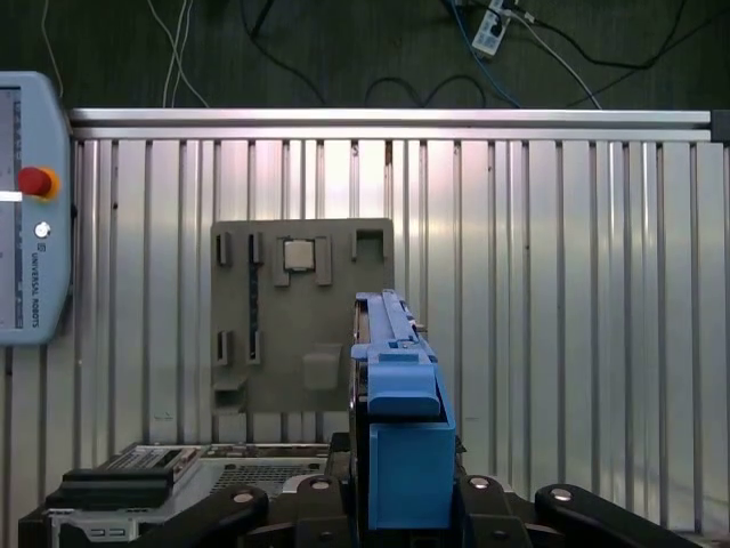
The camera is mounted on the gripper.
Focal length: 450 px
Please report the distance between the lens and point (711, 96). 1390 mm
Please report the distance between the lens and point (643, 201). 528 mm
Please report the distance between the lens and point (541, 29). 1380 mm
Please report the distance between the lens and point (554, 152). 528 mm
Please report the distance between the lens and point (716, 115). 529 mm
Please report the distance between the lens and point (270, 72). 1371 mm
